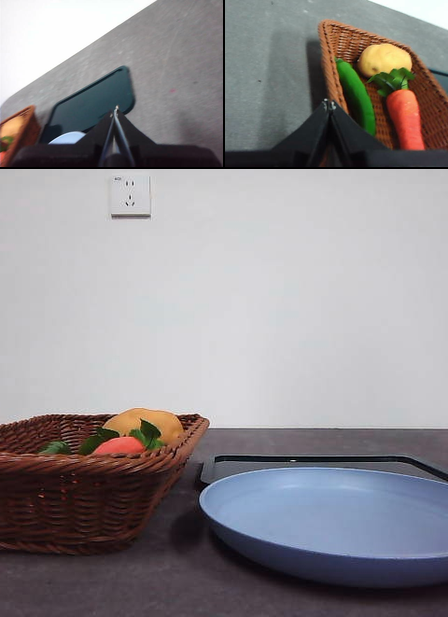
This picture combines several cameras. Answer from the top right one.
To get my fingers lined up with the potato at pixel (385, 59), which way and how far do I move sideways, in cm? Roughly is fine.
9 cm right to line up with the potato at pixel (385, 59).
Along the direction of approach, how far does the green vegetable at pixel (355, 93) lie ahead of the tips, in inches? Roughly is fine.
Approx. 6 in.
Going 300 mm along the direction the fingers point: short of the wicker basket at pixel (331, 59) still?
nope
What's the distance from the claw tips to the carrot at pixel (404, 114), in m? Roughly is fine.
Distance is 0.19 m.
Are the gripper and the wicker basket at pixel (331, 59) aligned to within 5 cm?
yep
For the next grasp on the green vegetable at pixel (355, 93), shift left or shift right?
The green vegetable at pixel (355, 93)? right.
